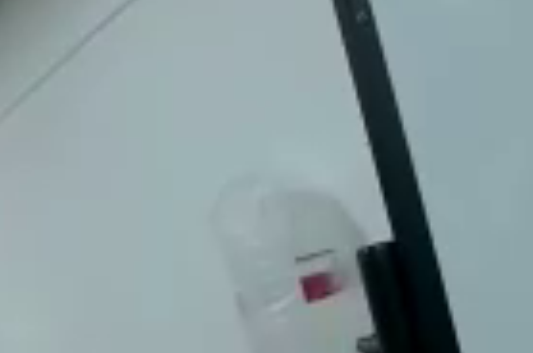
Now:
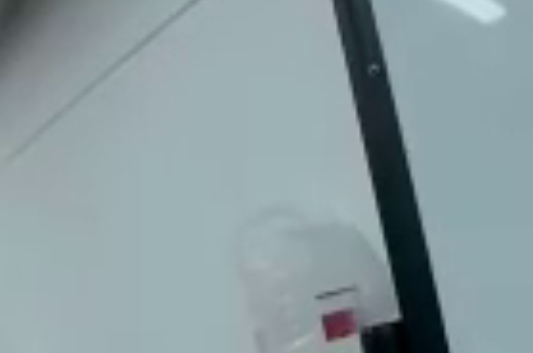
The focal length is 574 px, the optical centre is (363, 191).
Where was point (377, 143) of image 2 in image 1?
[367, 83]
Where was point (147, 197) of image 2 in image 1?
[121, 173]
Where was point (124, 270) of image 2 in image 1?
[100, 247]
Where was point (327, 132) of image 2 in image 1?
[300, 100]
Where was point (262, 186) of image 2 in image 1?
[236, 156]
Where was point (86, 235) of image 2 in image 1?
[60, 214]
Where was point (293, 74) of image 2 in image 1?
[263, 44]
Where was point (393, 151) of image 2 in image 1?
[381, 89]
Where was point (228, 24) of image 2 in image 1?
out of view
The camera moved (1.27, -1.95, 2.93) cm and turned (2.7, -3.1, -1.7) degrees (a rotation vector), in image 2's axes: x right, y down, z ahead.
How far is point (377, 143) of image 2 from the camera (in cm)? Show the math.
In image 1: (367, 83)
Lens distortion: small
Without the rotation = (367, 83) rotated by (-2.7, 3.1, 1.7) degrees = (401, 111)
Shift in y = 111 - 143 = -32 px
Pixels from centre = 111 - 191 = -80 px
Depth = (focal length * move down - pixels from centre * move ahead) / shift = (574 * (-1.95) - (-80) * 2.93) / (-32) = (-1119.3 - (-234.4)) / (-32) = -884.9 / (-32) = 27.7 cm
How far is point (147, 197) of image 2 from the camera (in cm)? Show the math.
In image 1: (121, 173)
Lens distortion: too large to triangulate
Depth ~ 198.3 cm
